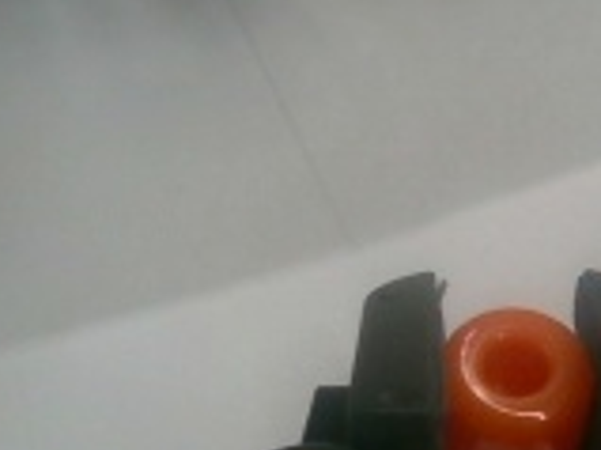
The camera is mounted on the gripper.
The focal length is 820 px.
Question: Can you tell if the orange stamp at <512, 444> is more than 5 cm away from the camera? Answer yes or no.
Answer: yes

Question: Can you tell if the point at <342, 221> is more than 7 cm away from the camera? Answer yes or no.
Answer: yes

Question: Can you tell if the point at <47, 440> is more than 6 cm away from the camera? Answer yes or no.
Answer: yes

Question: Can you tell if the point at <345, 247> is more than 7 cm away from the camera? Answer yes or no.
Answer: yes

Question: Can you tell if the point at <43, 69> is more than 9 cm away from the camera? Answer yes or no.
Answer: yes

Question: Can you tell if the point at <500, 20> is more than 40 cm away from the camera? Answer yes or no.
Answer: no

